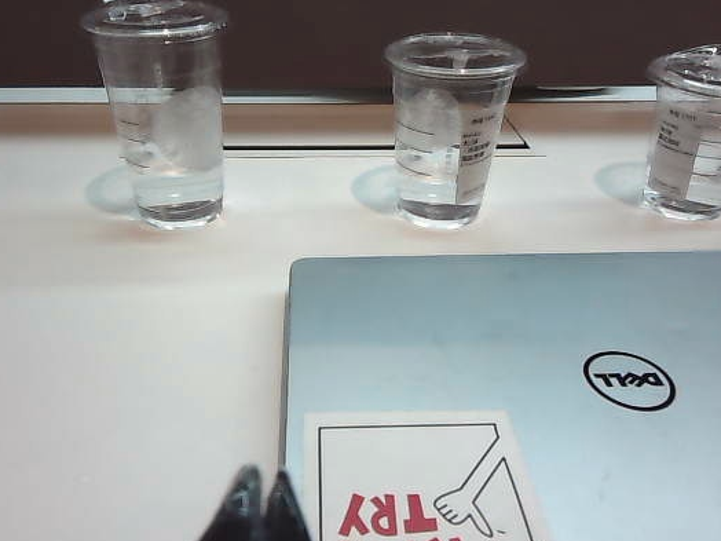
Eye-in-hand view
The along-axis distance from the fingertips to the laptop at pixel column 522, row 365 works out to 17.9 centimetres.
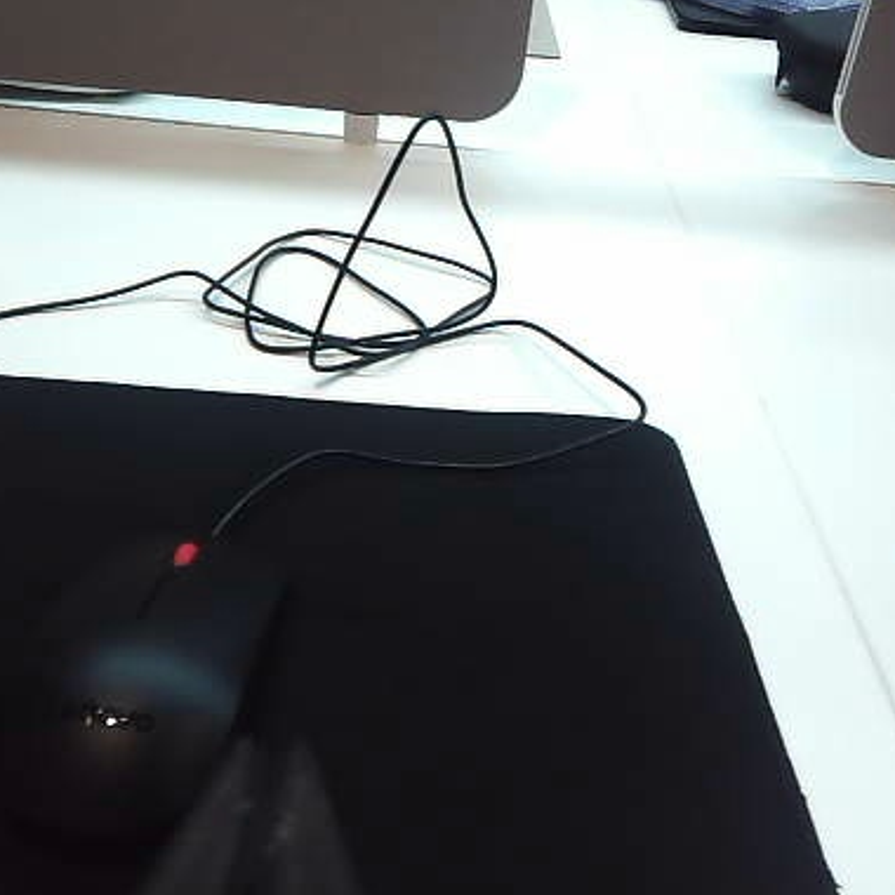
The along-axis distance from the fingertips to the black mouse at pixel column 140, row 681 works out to 12.2 centimetres.
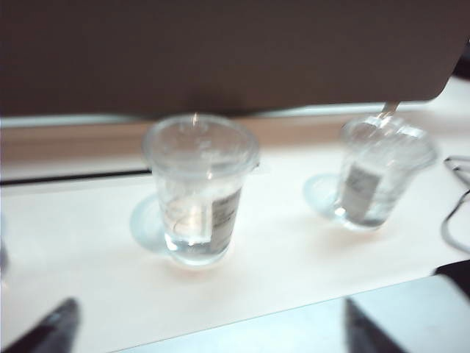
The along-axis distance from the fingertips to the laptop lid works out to 10.3 centimetres.
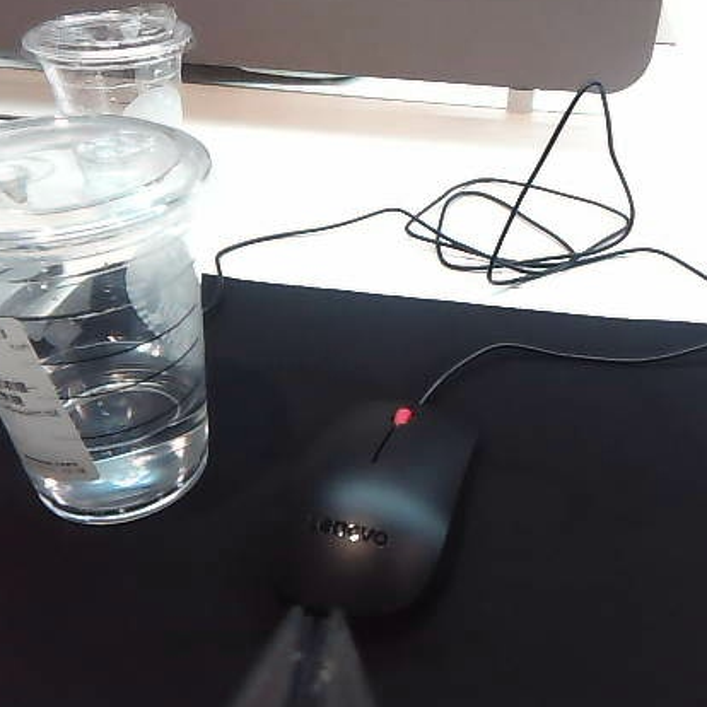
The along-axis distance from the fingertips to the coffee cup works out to 13.7 centimetres.
